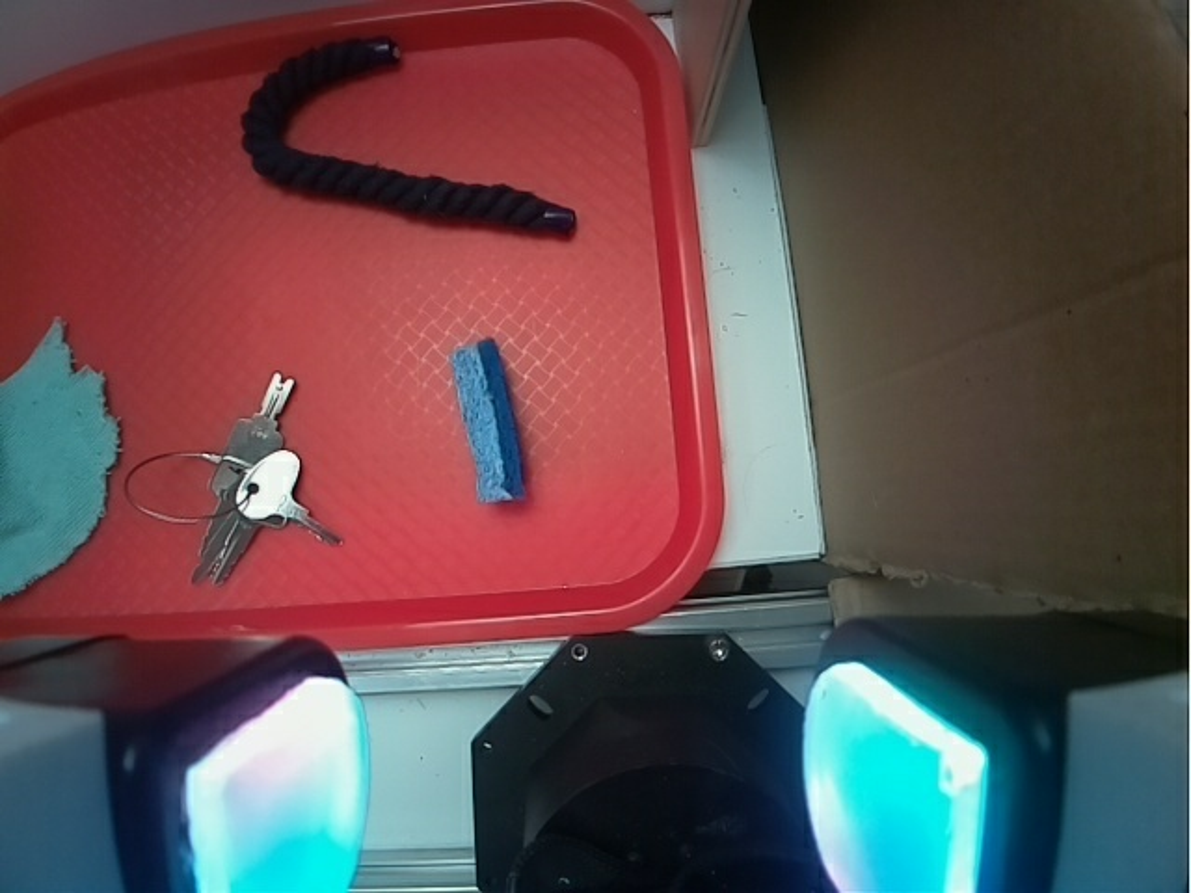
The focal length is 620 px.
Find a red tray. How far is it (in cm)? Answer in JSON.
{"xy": [693, 373], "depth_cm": 28.0}
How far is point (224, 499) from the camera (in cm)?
28.9
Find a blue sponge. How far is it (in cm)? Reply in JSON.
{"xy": [490, 423], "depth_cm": 27.4}
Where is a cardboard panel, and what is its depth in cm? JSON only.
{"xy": [985, 278], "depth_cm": 16.5}
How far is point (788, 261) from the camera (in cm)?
29.4
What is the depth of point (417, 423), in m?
0.290
